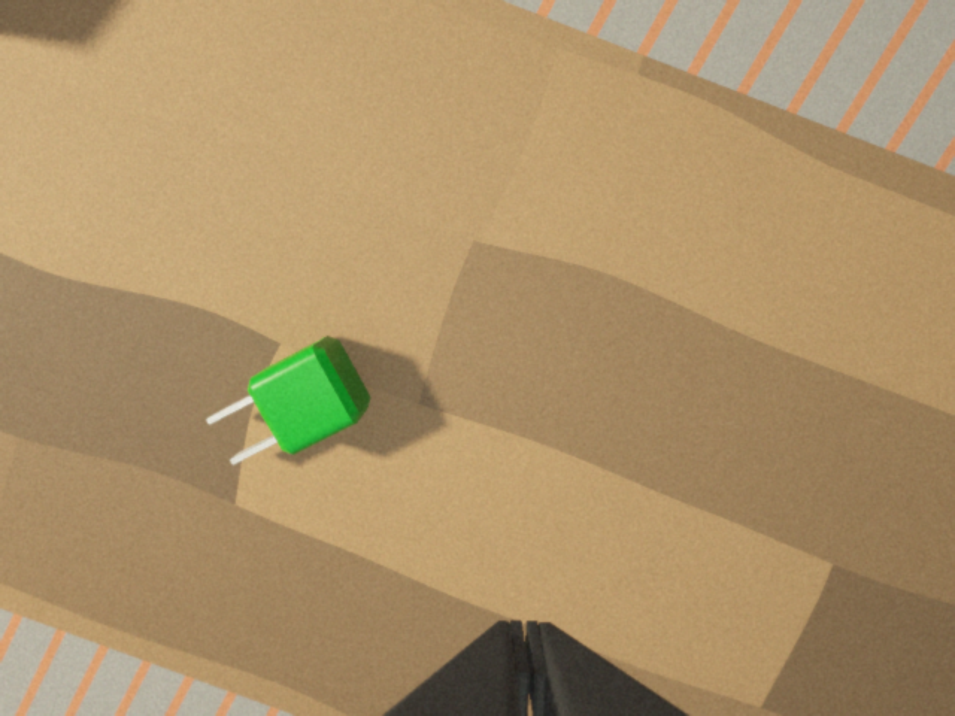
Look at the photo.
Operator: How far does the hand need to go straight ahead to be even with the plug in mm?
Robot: About 85 mm.
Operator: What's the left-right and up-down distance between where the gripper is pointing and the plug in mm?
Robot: 50 mm left, 23 mm up.
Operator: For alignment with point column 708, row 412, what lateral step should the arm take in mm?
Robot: 59 mm right.
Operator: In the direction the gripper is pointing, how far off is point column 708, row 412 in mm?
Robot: About 102 mm.
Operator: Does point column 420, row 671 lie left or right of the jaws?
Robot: Left.
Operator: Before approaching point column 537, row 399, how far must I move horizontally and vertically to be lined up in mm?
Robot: 11 mm right, 19 mm up.
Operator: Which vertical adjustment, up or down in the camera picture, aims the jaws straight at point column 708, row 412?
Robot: Up.
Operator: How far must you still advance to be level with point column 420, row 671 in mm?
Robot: About 111 mm.
